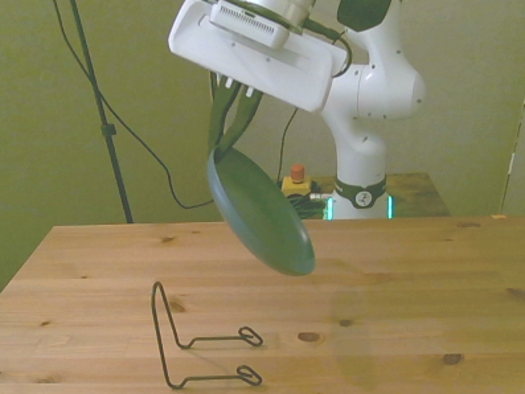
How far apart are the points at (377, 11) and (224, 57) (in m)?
0.211
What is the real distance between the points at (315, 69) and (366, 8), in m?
0.130
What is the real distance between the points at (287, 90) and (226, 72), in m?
0.077
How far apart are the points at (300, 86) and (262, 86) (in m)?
0.046
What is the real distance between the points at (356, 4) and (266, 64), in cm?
15.0
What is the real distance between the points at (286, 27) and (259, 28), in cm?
3.2
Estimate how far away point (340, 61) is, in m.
0.599
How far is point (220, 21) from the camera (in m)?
0.603
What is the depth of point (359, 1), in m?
0.641
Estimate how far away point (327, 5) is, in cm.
66.2
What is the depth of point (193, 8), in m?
0.599
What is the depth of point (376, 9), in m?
0.653
